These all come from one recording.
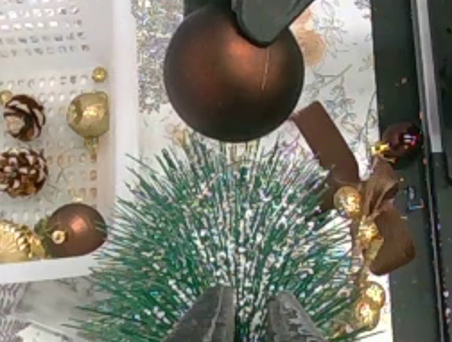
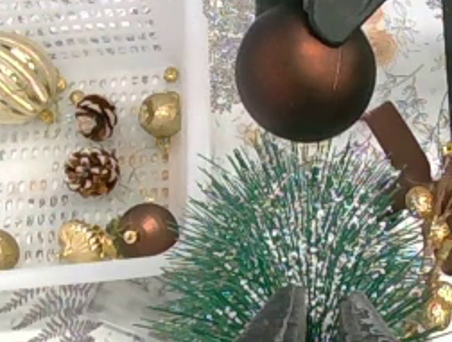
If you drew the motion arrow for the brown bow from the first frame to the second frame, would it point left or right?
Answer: Right
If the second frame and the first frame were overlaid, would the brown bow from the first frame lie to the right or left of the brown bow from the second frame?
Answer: Left
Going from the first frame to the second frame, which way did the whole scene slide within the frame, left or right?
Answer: Right
